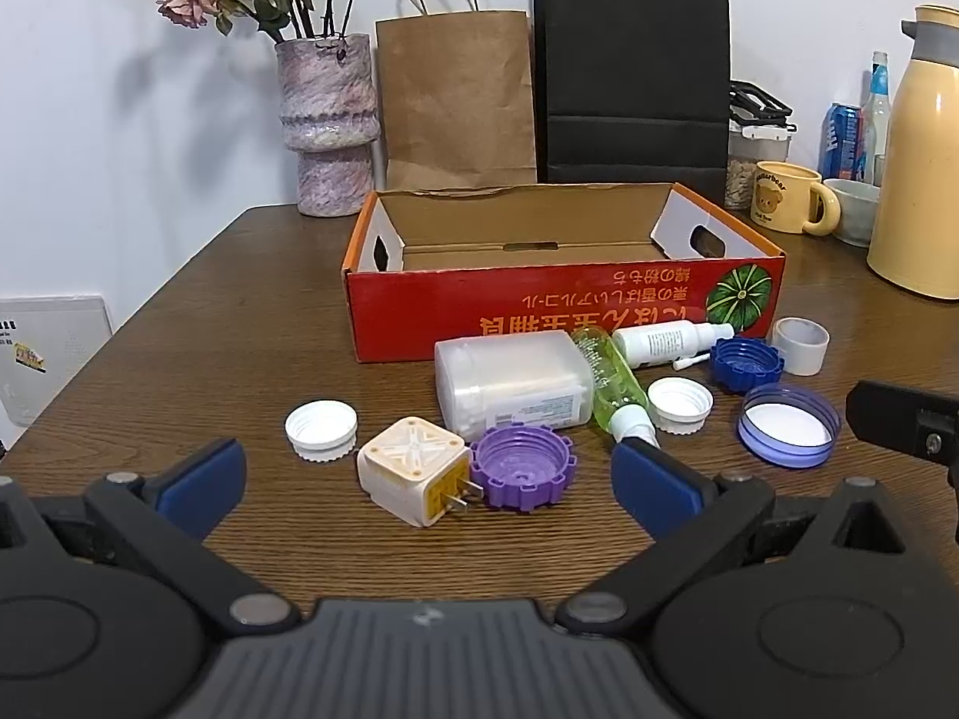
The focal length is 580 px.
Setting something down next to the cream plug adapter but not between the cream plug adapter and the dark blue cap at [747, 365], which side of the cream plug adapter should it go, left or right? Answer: left
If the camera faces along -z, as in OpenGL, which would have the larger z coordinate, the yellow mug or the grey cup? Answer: the grey cup
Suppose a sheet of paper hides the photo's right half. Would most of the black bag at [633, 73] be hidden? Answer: yes
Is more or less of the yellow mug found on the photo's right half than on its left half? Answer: more
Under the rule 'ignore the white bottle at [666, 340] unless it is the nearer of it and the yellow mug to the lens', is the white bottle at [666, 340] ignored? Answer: no
